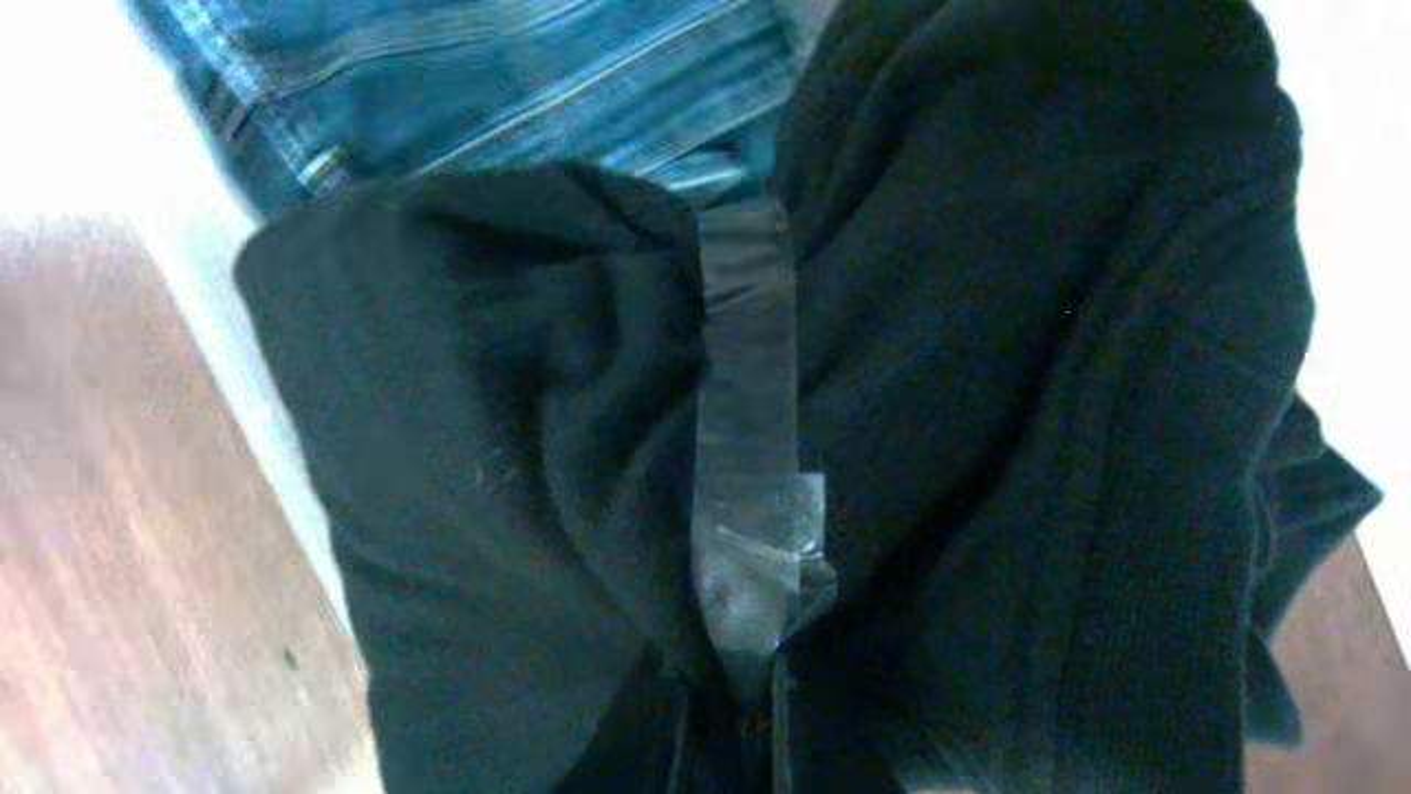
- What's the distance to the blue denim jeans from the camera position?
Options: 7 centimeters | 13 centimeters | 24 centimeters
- 24 centimeters
